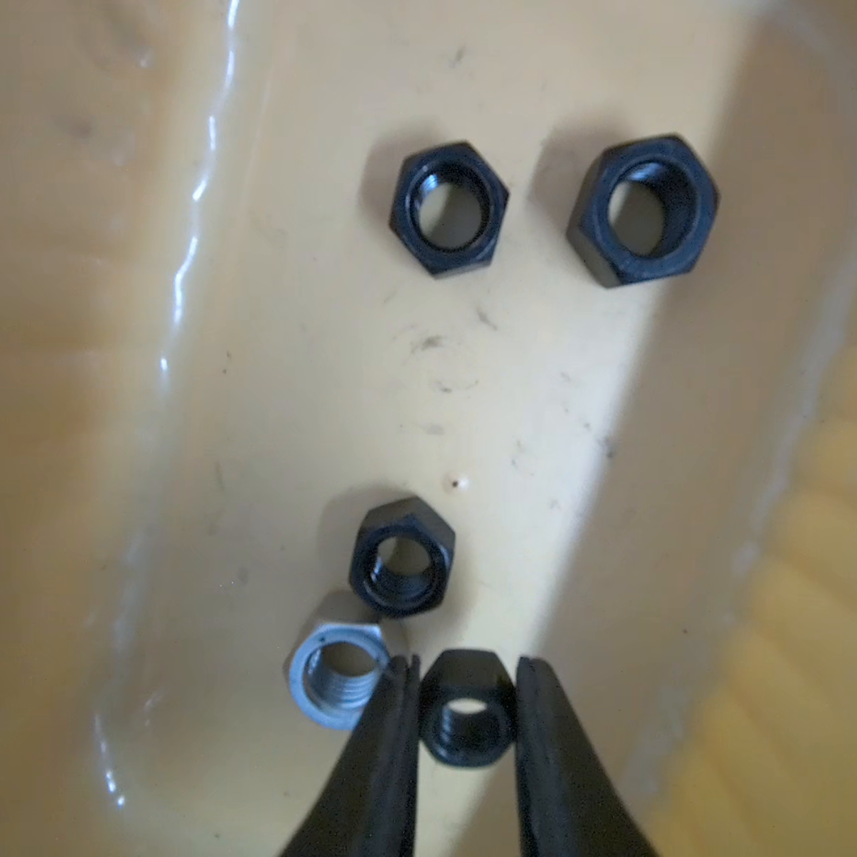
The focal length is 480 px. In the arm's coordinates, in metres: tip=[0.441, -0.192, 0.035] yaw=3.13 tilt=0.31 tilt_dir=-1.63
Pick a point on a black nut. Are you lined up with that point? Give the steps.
Black nut: pixel (467, 716)
Where the gripper would land: (470, 686)
Gap right in the picture ≈ -0.001 m
Gap up in the picture ≈ -0.004 m
Picture right, in the arm's axes = (cos(yaw), sin(yaw)) = (cos(3.13), sin(3.13)) = (-1.000, 0.012)
Picture up, in the arm's axes = (-sin(yaw), cos(yaw)) = (-0.012, -1.000)
Move = gap right * picture right + gap up * picture up = -0.001 * (-1.000, 0.012) + (-0.004) * (-0.012, -1.000) = (0.001, 0.004) m
Goal = tip + move = (0.441, -0.192) + (0.001, 0.004) = (0.442, -0.188) m
Distance to move = sqrt(0.001^2 + 0.004^2) = 0.004 m
Lined up (within 0.02 m)? 0.004 < 0.02, so yes
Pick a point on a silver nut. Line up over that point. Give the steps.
Silver nut: pixel (338, 681)
Where the gripper would land: (470, 686)
Gap right in the picture ≈ -0.031 m
Gap up in the picture ≈ -0.009 m
Picture right, in the arm's axes = (cos(yaw), sin(yaw)) = (cos(3.13), sin(3.13)) = (-1.000, 0.012)
Picture up, in the arm's axes = (-sin(yaw), cos(yaw)) = (-0.012, -1.000)
Move = gap right * picture right + gap up * picture up = -0.031 * (-1.000, 0.012) + (-0.009) * (-0.012, -1.000) = (0.031, 0.009) m
Goal = tip + move = (0.441, -0.192) + (0.031, 0.009) = (0.472, -0.183) m
Distance to move = sqrt(0.031^2 + 0.009^2) = 0.032 m
Lined up to begin with (within 0.02 m)? 0.032 >= 0.02, so no
